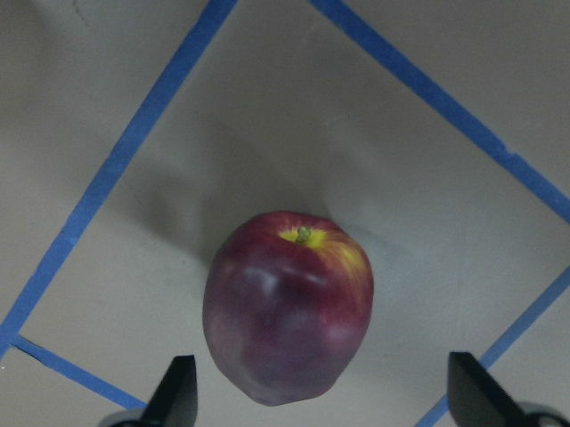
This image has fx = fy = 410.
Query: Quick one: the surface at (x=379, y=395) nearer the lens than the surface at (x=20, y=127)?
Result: no
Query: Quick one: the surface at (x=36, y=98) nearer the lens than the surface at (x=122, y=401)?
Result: yes
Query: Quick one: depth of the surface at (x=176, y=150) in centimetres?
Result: 20.1 cm
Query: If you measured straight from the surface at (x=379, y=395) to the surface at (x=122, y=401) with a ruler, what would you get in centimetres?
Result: 15.2 cm
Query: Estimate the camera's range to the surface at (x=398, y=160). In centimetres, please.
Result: 20.9 cm
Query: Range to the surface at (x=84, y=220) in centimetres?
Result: 20.8 cm
